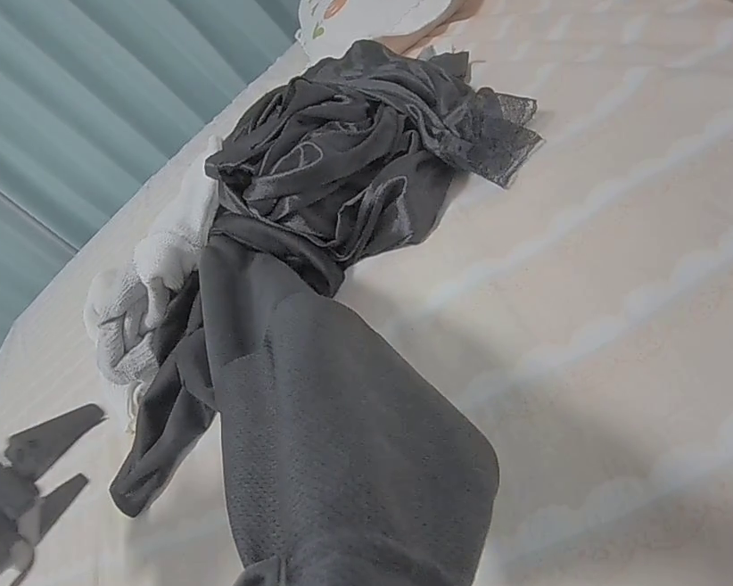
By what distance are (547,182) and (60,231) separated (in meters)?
1.950

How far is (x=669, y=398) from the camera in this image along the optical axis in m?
0.178

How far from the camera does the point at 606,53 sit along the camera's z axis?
0.343m

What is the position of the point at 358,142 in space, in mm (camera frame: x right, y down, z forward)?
(-4, -111, 336)

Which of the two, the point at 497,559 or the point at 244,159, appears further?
the point at 244,159

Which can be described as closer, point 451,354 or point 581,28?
point 451,354

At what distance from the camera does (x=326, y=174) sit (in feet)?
1.087

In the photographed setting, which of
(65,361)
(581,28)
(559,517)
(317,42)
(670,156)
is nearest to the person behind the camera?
(559,517)

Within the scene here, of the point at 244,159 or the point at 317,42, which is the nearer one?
the point at 244,159

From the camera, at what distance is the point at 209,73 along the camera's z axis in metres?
1.430

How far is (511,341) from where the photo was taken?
9.63 inches

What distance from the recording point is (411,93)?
38.1cm

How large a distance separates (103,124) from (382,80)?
4.842 ft

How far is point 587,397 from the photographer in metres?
0.201

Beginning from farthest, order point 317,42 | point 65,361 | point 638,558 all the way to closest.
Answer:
point 65,361, point 317,42, point 638,558

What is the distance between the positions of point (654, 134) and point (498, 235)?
0.121 metres

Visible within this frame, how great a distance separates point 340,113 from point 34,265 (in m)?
2.001

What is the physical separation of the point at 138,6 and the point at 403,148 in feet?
4.638

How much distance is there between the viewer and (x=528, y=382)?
0.223m

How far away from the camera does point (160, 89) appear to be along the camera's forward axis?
1.425m

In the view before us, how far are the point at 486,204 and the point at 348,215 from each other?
104mm

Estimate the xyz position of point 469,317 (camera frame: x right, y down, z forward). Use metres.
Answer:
(0.060, 0.014, 0.271)

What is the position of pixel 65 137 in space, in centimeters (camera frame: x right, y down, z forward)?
(-108.2, -59.4, 143.5)
